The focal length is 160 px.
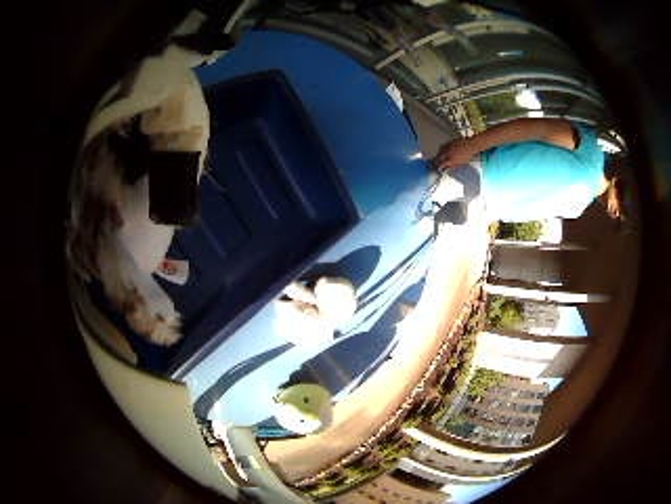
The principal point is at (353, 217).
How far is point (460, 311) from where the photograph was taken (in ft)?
13.281

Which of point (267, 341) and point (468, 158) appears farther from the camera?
point (468, 158)

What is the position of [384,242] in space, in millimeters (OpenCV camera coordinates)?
(89, 22, 411)

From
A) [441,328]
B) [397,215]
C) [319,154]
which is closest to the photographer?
[319,154]

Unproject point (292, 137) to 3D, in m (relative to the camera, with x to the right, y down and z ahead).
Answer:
(-0.078, -0.129, 0.182)

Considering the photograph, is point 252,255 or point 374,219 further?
point 374,219

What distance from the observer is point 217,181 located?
0.565 ft

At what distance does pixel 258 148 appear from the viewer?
0.204 meters

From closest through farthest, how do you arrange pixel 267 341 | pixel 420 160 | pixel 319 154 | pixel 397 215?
pixel 319 154 < pixel 267 341 < pixel 397 215 < pixel 420 160

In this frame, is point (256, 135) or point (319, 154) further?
point (256, 135)

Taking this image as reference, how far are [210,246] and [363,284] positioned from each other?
0.317 m

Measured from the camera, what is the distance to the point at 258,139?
202mm

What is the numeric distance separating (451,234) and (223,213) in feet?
11.501

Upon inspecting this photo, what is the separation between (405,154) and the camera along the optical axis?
0.465 meters

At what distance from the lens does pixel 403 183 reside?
45.9 cm

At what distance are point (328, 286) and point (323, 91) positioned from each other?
1.307 ft

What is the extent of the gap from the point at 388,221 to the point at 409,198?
0.137 metres

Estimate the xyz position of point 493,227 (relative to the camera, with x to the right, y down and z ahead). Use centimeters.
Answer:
(733.7, -34.2, 632.3)

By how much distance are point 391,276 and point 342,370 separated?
29.9 centimetres

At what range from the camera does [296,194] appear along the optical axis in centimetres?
24.6

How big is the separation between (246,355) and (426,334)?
3310mm

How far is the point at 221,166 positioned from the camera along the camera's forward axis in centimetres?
17.3

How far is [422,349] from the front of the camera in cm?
252.8
